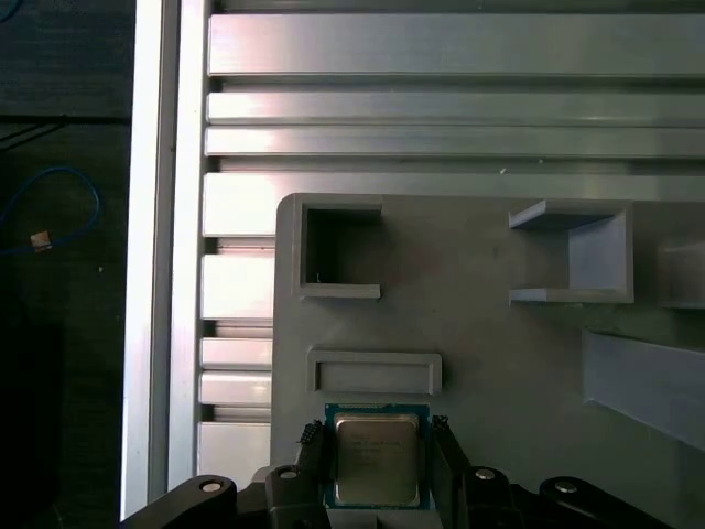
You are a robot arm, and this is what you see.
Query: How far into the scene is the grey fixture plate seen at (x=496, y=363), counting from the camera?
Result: In camera coordinates, the grey fixture plate seen at (x=496, y=363) has a depth of 19.7 cm.
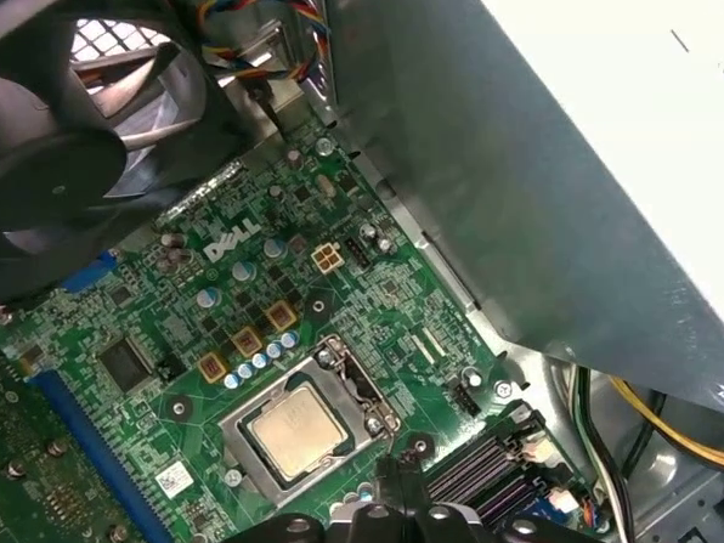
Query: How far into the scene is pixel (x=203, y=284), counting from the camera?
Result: In camera coordinates, pixel (x=203, y=284) has a depth of 21.0 cm.
